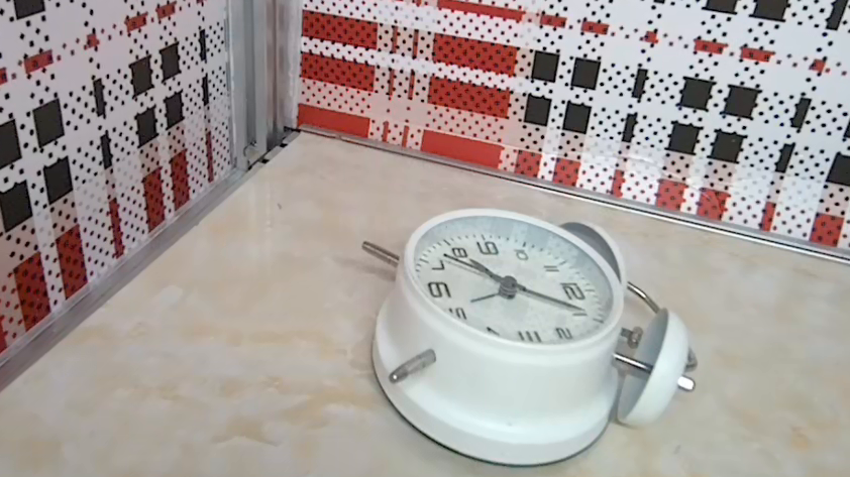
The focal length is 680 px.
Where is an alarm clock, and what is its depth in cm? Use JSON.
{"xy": [505, 370], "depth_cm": 26.5}
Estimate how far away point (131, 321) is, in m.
0.34
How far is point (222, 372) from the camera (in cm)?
31.4
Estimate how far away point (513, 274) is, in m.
0.32
